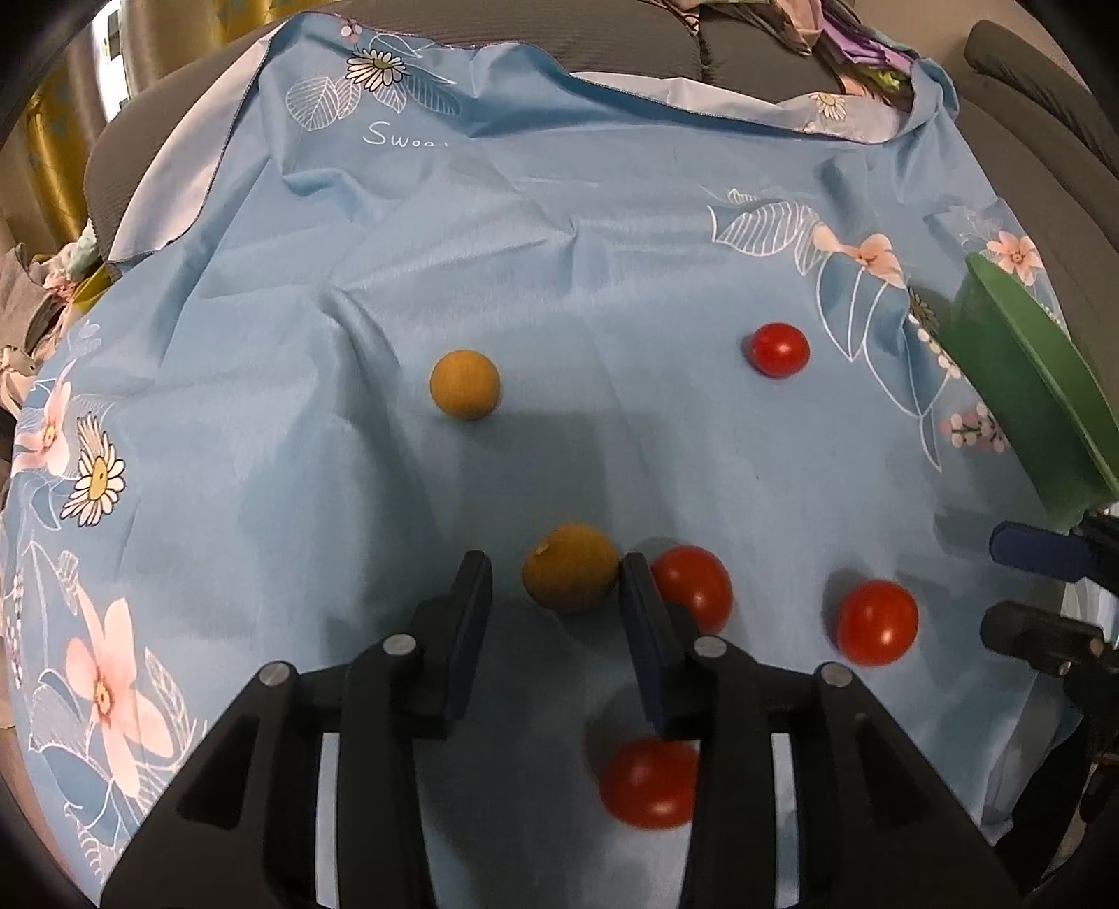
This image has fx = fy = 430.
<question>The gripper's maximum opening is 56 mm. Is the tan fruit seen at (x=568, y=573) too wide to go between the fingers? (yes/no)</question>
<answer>no</answer>
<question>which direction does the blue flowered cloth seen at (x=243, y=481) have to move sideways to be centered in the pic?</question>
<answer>right</answer>
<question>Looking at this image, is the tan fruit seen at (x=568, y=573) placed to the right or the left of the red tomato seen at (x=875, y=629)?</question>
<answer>left</answer>
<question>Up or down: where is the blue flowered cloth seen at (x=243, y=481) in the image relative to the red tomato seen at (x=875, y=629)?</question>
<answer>up</answer>
